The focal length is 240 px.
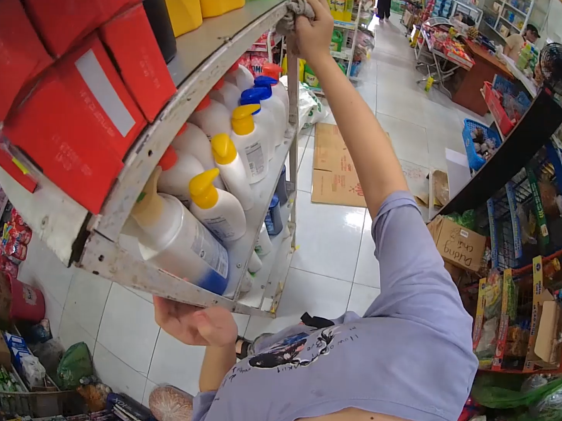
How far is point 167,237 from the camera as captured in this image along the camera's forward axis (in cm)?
20.6

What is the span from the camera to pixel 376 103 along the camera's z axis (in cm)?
192.9

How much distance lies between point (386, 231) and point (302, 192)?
135.2 cm

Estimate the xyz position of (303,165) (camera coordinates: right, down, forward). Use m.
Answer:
(0.159, -0.322, 1.658)

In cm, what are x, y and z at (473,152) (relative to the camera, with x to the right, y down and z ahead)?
(92.8, -28.6, 83.3)

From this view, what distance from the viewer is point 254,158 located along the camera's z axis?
15.15 inches

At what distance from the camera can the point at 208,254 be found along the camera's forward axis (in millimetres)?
279

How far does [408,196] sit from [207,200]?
9.23 inches

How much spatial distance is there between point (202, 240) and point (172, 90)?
0.18 m

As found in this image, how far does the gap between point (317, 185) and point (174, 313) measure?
1436mm

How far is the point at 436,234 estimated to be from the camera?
1.04 m

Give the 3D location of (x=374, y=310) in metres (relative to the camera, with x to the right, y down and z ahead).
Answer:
(0.114, 0.122, 0.254)

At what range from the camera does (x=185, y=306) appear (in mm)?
218

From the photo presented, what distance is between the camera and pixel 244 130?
0.33 meters

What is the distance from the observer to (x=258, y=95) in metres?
0.33

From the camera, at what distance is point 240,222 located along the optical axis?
1.195ft

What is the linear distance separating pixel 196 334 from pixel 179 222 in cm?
11.1
